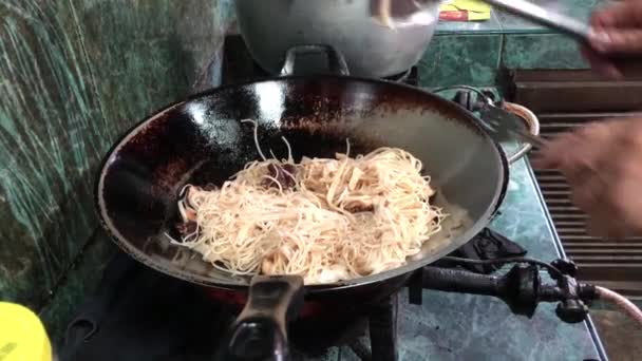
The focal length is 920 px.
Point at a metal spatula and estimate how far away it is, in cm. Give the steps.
Position in the image: (507, 126)
Edge pixels: (479, 111), (544, 146)
Size in the image = sqrt((544 - 479)**2 + (146 - 111)**2) = 74 px
Real size ~ 6.7 cm
Depth = focal length * real size / size in the image = 920 * 6.7 / 74 = 83.3 cm
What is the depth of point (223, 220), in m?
0.835
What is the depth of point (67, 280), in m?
0.801
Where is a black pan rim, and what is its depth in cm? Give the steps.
Position in the image: (322, 286)
Edge pixels: (94, 194), (506, 178)
Size in the image = sqrt((506 - 94)**2 + (194 - 178)**2) = 412 px
Real size ~ 31.4 cm
Depth = focal length * real size / size in the image = 920 * 31.4 / 412 = 70.1 cm
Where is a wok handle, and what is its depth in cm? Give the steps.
Position in the image: (315, 49)
Edge pixels: (285, 57), (344, 59)
Size in the image = sqrt((344 - 285)**2 + (59 - 57)**2) = 59 px
Real size ~ 6.1 cm
Depth = focal length * real size / size in the image = 920 * 6.1 / 59 = 95.1 cm
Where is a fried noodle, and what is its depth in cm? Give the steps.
Position in the image: (314, 216)
Edge pixels: (183, 229), (438, 208)
Size in the image = sqrt((438 - 183)**2 + (229 - 208)**2) = 256 px
Real size ~ 23.4 cm
Depth = focal length * real size / size in the image = 920 * 23.4 / 256 = 84.1 cm
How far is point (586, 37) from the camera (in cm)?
76.0
